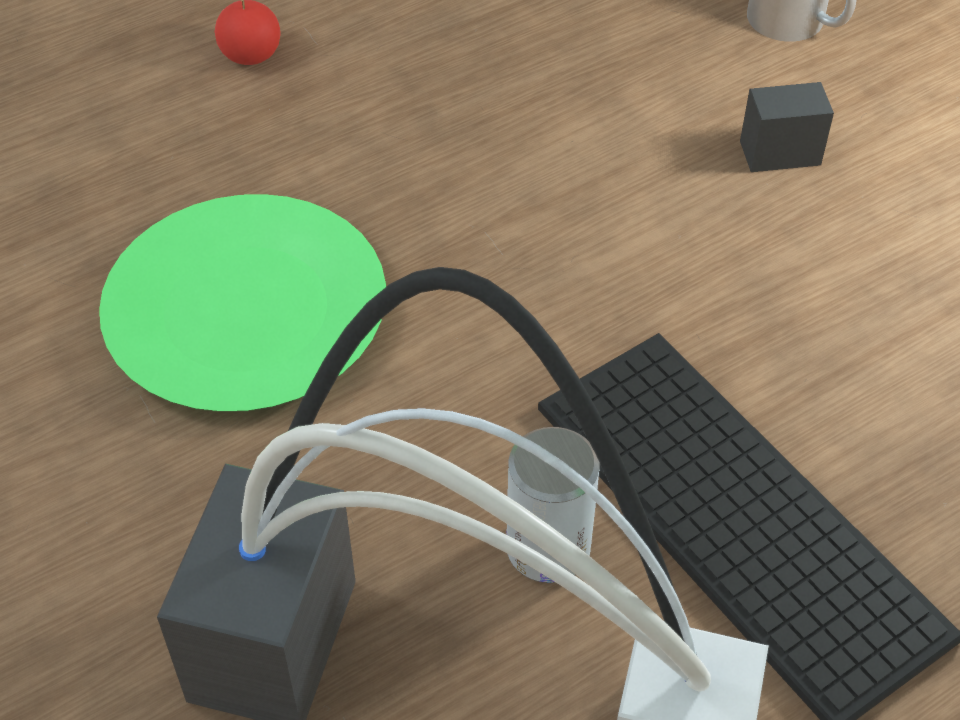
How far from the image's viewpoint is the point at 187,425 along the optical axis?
126.5cm

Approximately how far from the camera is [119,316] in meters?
1.318

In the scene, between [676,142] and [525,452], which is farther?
[676,142]

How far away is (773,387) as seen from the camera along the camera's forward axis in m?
1.289

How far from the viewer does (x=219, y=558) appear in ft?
3.386

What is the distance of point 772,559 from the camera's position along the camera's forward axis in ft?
3.821

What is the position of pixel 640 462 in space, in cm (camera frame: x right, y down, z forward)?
(12.9, 8.3, 122.1)

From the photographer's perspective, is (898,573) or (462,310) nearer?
(898,573)

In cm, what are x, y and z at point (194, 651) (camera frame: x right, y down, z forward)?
(-19.5, 19.9, 103.4)

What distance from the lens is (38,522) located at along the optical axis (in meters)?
1.206

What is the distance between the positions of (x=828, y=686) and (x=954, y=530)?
0.188 metres

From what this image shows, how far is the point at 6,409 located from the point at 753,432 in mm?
624

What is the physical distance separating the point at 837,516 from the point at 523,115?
533mm

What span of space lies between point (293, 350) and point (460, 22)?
465 millimetres

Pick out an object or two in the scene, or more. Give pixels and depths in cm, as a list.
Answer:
- box [786, 126]: 140.6 cm
- plate [237, 300]: 134.4 cm

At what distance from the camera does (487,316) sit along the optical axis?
1.338 m

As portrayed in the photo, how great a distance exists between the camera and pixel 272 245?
1.384 m

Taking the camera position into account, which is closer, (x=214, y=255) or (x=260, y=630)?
(x=260, y=630)
